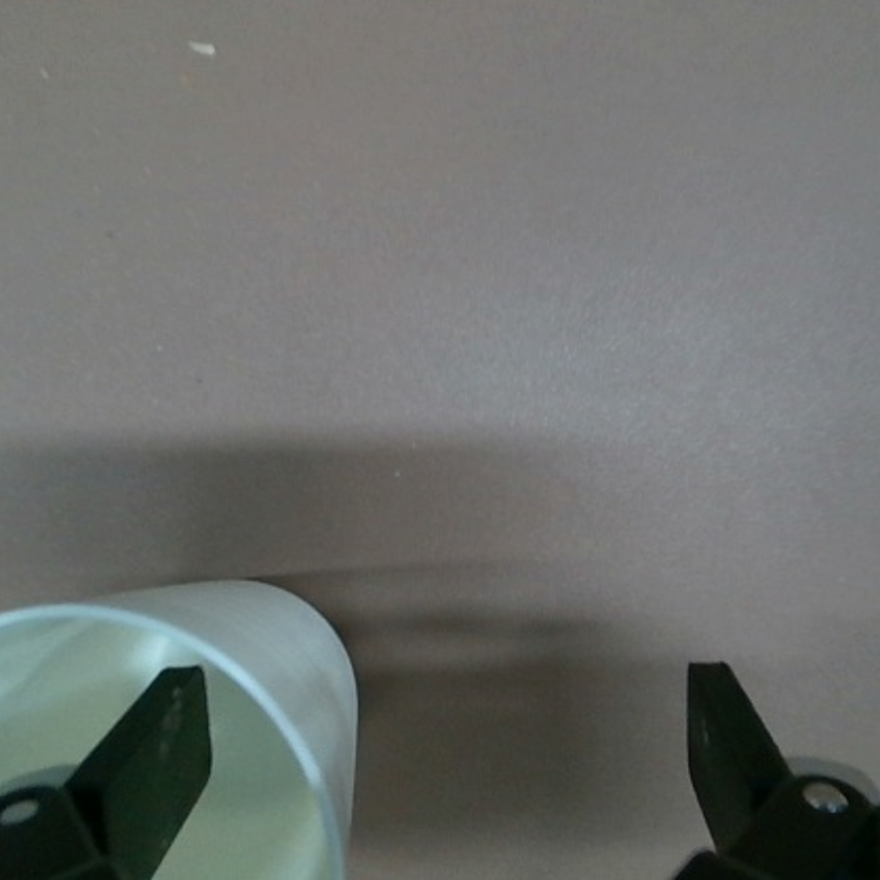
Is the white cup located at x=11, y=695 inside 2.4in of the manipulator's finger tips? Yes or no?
No.

